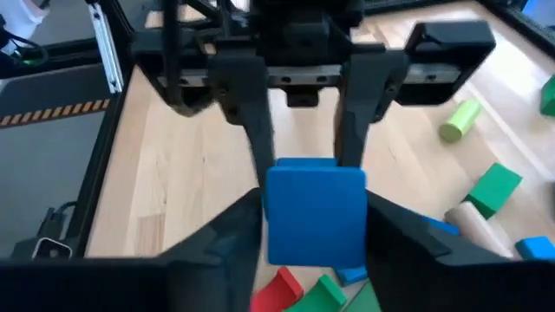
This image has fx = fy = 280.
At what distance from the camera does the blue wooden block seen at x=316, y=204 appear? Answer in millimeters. 87 millimeters
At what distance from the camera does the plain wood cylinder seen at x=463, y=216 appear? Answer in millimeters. 292 millimeters
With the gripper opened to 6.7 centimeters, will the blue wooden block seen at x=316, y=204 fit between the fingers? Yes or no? yes
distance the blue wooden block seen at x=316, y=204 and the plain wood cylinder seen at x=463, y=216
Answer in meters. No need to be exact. 0.28 meters
